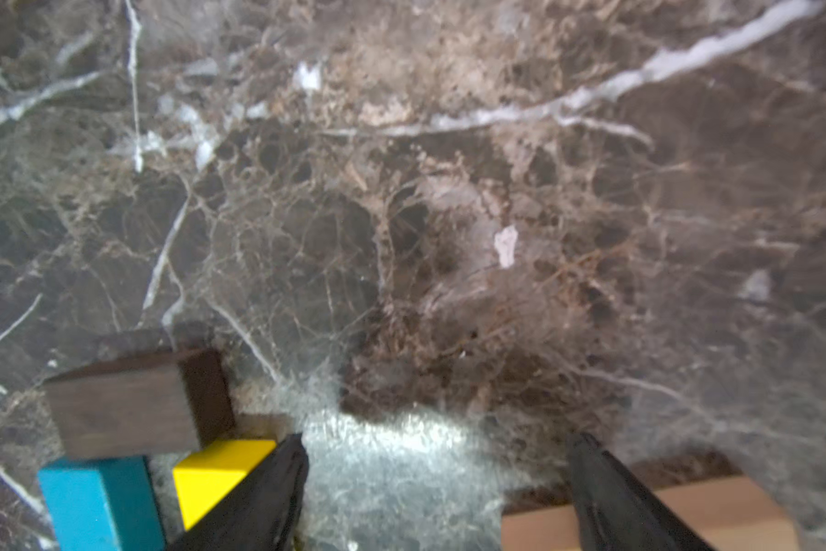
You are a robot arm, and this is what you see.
1. Gripper needs to face the loose bare-wood block at pixel x=724, y=513. What's the shift across and up/down?
right: 0.076 metres / down: 0.002 metres
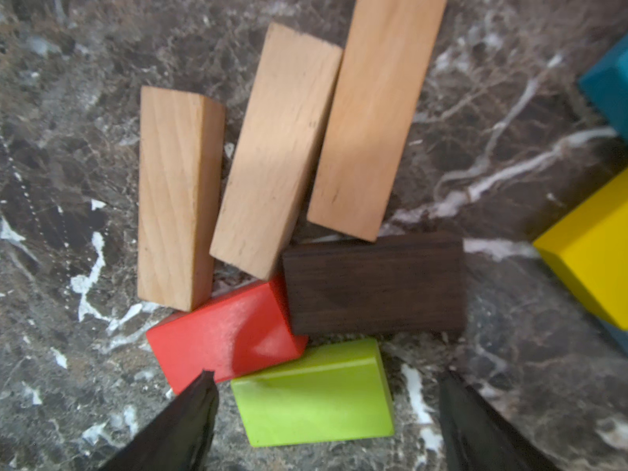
2. Gripper needs to face the red block at pixel x=225, y=333. What's the shift across and up/down?
left: 0.040 metres / up: 0.011 metres
